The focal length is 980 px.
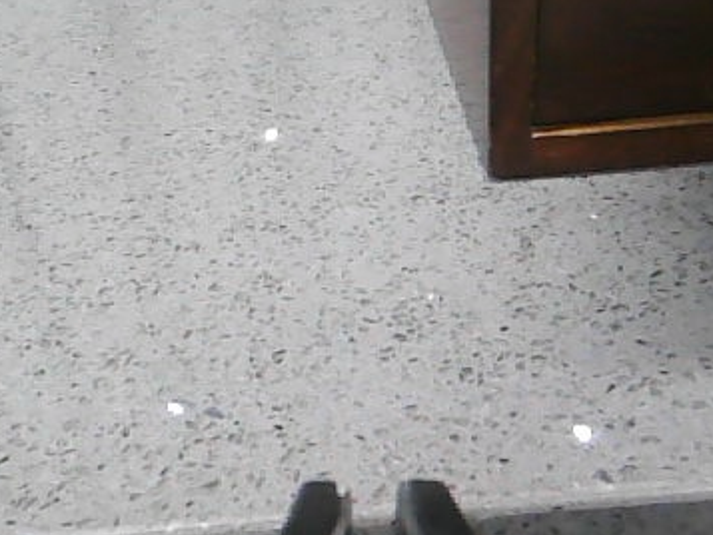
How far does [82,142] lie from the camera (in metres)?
0.318

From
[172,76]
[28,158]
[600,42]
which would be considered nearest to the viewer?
[600,42]

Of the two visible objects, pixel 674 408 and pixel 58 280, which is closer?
pixel 674 408

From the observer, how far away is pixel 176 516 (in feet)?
0.610

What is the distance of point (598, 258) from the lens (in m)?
0.243

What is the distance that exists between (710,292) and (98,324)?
0.144 metres

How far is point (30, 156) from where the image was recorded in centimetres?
31.3

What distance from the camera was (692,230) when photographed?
0.250m

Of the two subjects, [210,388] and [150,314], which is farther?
[150,314]

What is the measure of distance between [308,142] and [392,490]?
14.7 centimetres

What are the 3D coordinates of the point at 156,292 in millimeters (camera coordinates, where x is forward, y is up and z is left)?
(246, -6, 50)

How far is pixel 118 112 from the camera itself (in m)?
0.337

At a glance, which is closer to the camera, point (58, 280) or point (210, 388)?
point (210, 388)

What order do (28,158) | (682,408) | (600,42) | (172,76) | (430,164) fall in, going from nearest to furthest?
(682,408), (600,42), (430,164), (28,158), (172,76)

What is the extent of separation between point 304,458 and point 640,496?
2.54 inches

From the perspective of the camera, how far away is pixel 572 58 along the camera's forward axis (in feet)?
0.836

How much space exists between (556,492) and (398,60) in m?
0.210

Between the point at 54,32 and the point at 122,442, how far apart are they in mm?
254

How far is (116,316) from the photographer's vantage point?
23.9 centimetres

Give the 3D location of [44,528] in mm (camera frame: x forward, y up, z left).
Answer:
(185, -49, 58)

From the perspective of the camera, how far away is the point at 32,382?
0.724ft

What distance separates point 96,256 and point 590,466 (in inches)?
5.55

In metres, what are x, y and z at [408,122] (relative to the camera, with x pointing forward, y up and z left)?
(0.313, 0.046, -0.017)
